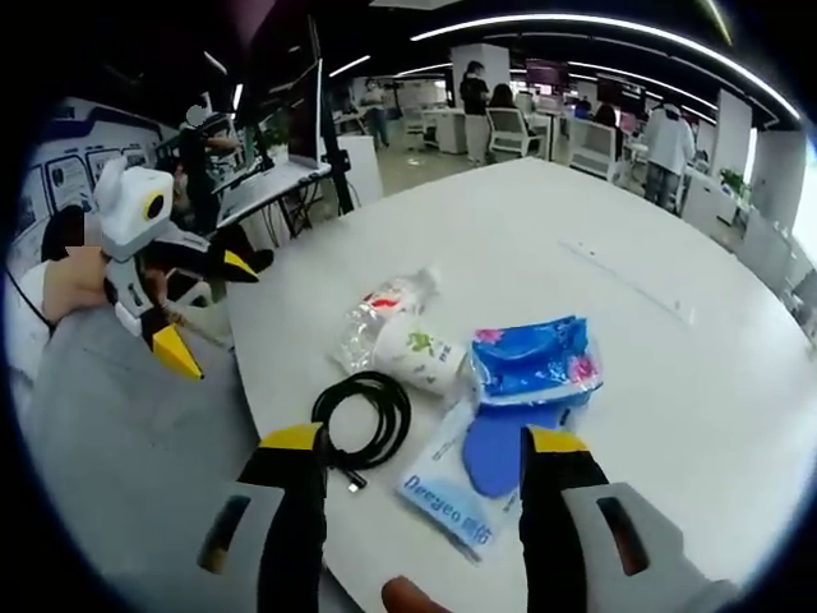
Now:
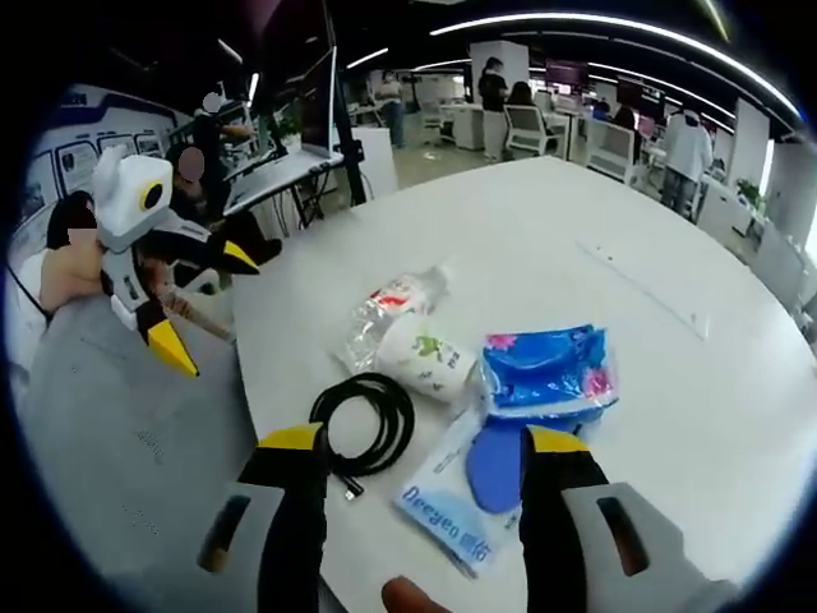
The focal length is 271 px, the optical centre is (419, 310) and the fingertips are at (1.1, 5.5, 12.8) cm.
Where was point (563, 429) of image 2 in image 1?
[553, 417]
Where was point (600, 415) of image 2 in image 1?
[587, 400]
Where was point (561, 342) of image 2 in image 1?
[545, 334]
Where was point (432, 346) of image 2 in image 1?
[424, 342]
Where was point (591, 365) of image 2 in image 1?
[576, 353]
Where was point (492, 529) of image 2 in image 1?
[491, 512]
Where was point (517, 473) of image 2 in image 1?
[517, 468]
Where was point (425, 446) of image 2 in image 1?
[422, 436]
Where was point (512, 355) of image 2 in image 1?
[500, 347]
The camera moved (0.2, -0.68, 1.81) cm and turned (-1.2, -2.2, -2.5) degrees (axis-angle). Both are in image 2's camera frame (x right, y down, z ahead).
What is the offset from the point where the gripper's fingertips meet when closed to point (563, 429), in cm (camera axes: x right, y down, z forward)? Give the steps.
Match in image 1: (553, 417)
Lens distortion: too large to triangulate
Estimated depth ≈ 21.4 cm
Right of the camera ≈ 13.7 cm
Down from the camera ≈ 11.3 cm
From the fingertips = (right, down, depth) - fingertips = (13.7, 11.3, 21.4) - (1.1, 5.5, 12.8) = (12.6, 5.8, 8.6) cm
Between the fingers? no
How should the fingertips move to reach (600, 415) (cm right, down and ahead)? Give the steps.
Match in image 1: (587, 400)
Lens distortion: too large to triangulate
Estimated depth ≈ 20.9 cm
Right of the camera ≈ 17.9 cm
Down from the camera ≈ 10.4 cm
From the fingertips = (right, down, depth) - fingertips = (17.9, 10.4, 20.9) - (1.1, 5.5, 12.8) = (16.8, 4.9, 8.1) cm
Between the fingers? no
